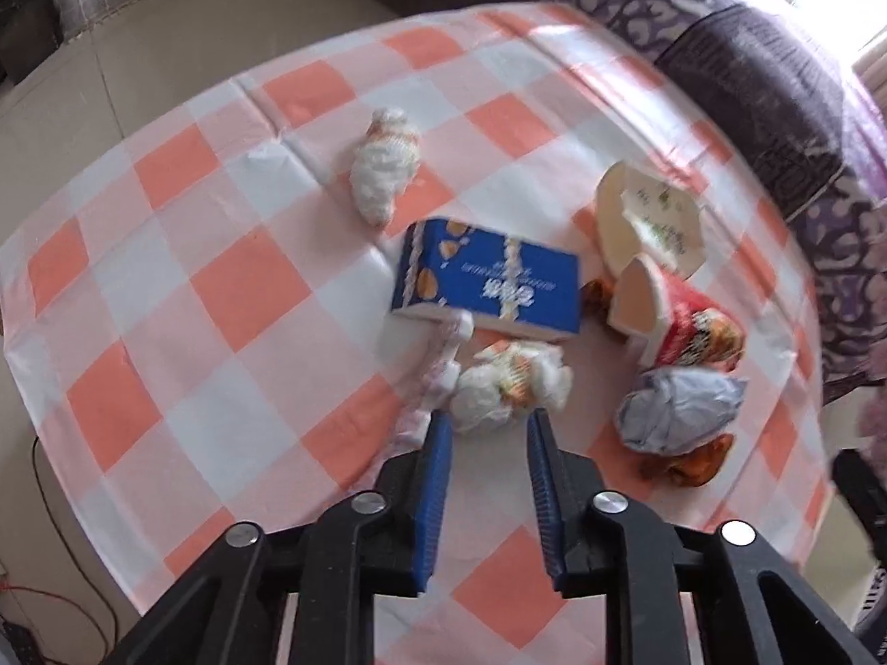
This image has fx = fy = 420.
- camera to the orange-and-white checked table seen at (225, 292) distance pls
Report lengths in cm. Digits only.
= 19.9
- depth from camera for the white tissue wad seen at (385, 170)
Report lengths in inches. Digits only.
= 8.8
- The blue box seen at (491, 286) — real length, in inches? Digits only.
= 4.3
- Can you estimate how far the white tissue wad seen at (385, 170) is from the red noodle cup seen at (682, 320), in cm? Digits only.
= 18.5
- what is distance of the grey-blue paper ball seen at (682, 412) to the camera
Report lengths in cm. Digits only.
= 21.2
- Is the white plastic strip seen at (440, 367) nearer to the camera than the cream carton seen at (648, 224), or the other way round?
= white plastic strip
